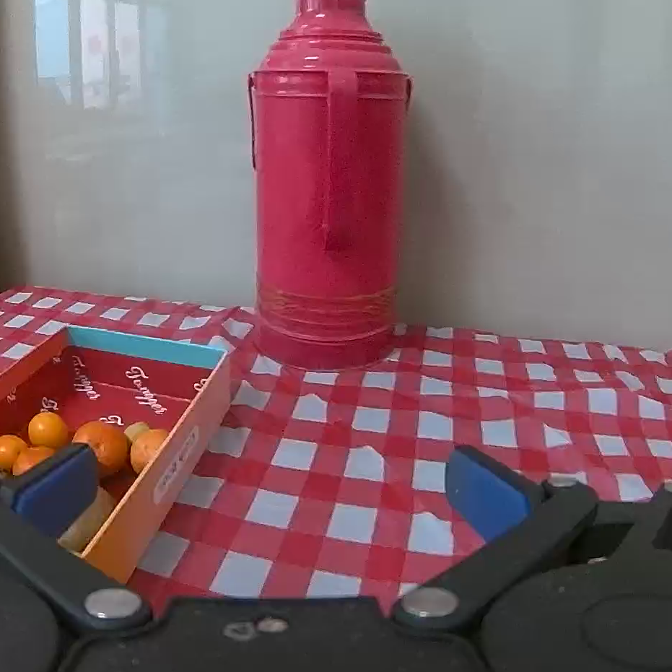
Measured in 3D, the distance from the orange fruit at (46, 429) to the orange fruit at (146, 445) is 9 centimeters.
